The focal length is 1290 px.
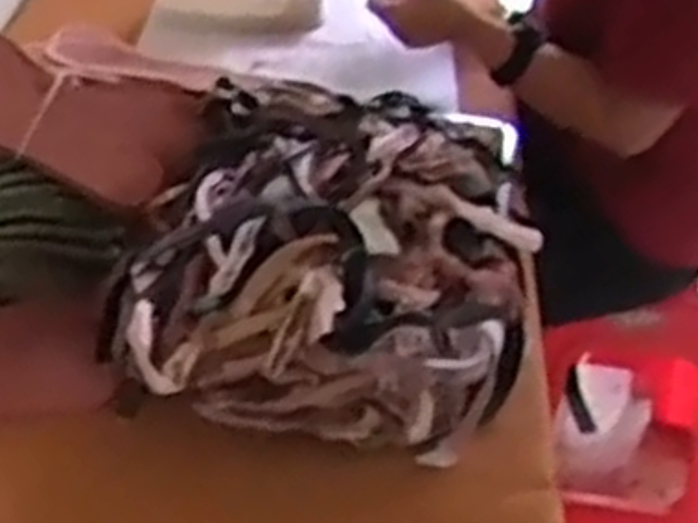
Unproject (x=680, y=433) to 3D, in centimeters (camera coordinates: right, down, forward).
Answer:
(51.7, 26.8, 201.9)

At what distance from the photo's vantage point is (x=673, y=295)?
153.6cm

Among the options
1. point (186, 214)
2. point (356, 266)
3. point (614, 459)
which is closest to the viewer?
point (356, 266)

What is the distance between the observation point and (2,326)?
100.2 cm

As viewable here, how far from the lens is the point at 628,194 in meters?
1.350

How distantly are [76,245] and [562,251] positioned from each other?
0.652 m

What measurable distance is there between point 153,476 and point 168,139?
28.2cm

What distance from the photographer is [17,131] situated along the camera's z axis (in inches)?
41.49

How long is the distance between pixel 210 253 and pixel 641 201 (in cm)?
60.6

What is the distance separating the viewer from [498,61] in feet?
4.540

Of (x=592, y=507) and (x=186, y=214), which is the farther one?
(x=592, y=507)

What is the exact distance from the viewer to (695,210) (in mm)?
1387

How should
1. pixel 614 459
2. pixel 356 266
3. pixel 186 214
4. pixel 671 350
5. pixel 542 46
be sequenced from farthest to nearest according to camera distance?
1. pixel 614 459
2. pixel 671 350
3. pixel 542 46
4. pixel 186 214
5. pixel 356 266

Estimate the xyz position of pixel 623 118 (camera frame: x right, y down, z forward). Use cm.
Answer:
(29.3, -15.2, 136.9)

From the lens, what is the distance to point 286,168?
3.145 feet

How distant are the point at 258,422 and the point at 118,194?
0.231 meters

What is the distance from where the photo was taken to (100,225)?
1.040 m

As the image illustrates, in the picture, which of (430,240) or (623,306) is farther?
(623,306)

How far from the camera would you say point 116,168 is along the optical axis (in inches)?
40.98

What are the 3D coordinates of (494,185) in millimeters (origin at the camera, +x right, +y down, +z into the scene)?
(122, -64, 1079)

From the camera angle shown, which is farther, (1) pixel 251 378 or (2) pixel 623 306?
(2) pixel 623 306

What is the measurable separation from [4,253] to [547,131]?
595 mm

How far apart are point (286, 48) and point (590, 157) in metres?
0.403
